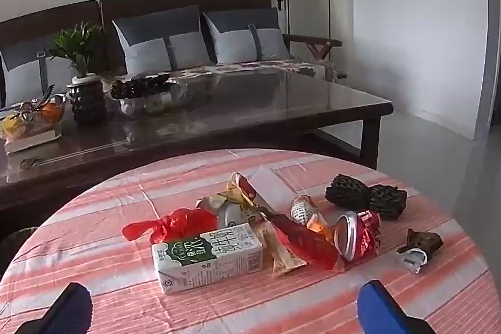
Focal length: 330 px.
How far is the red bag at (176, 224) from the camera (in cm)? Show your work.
Actual size ~ 12.3 cm
Edges: (123, 235), (216, 216)
Apparent size = sqrt((216 - 123)**2 + (235 - 216)**2) = 95 px
Distance = focal length * actual size / apparent size = 330 * 12.3 / 95 = 42.7 cm
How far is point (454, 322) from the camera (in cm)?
27.5
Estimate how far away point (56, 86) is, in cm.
171.7
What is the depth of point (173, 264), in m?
0.34
